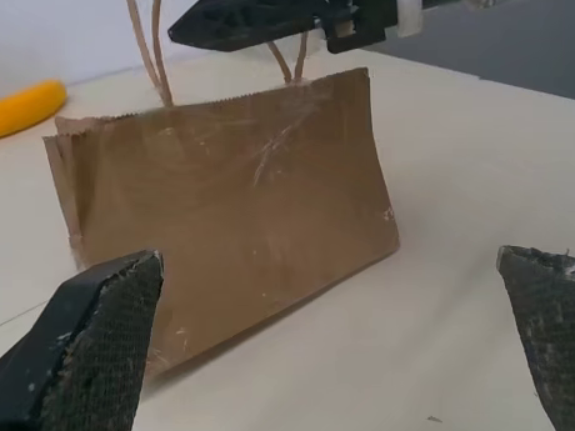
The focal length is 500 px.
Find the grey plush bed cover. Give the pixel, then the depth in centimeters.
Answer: There isn't a grey plush bed cover in this view.
How much is the distance from the bag at (229, 199) to point (260, 144)?
Answer: 3.6 centimetres
Please determine how far apart point (65, 114) and point (371, 302) are.
Answer: 47.9 centimetres
